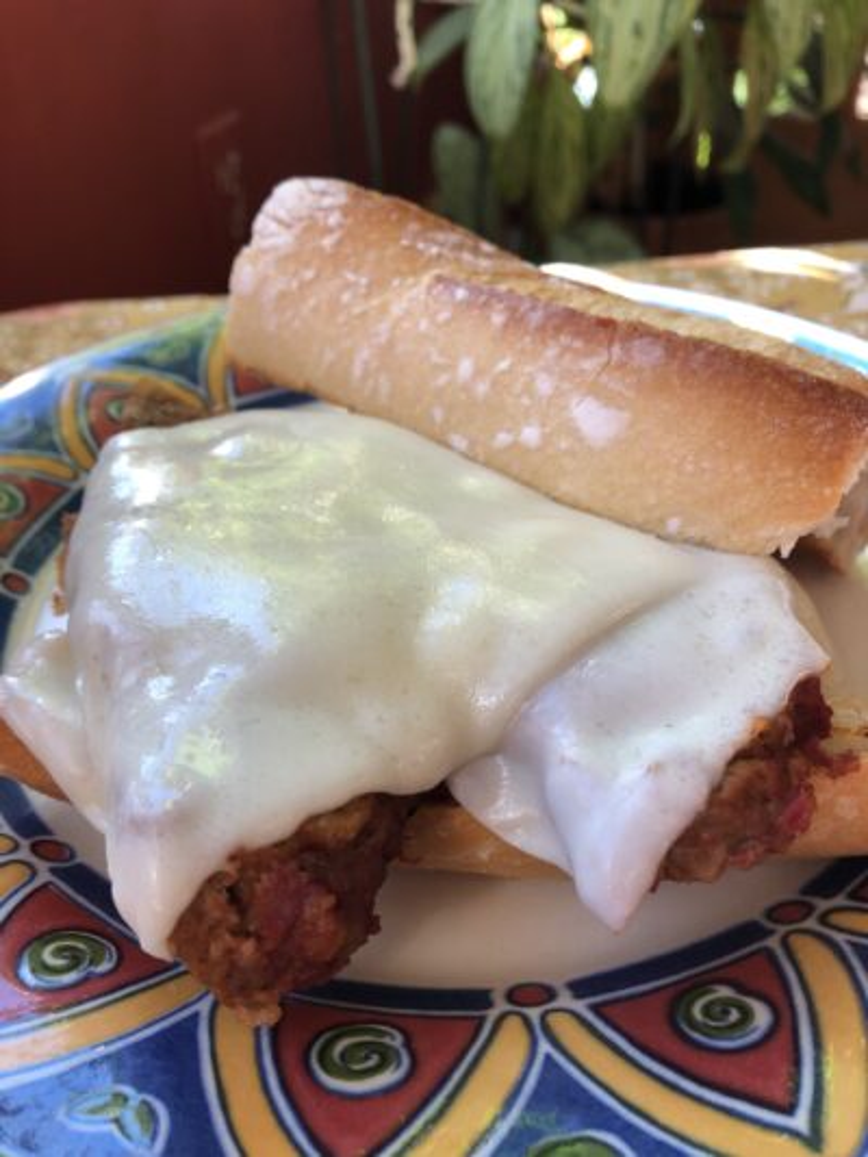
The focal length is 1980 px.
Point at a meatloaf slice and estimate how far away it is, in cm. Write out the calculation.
Pixel: (291, 908)
Opposite edges: (207, 984), (409, 802)
Size in pixels = √((409 − 207)² + (984 − 802)²) = 272 px
Physical size ≈ 5.2 cm
Distance from the camera = focal length × physical size / size in pixels = 1980 × 5.2 / 272 = 37.9 cm
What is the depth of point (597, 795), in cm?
38.2
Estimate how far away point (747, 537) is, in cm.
43.1
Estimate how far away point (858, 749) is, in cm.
41.0
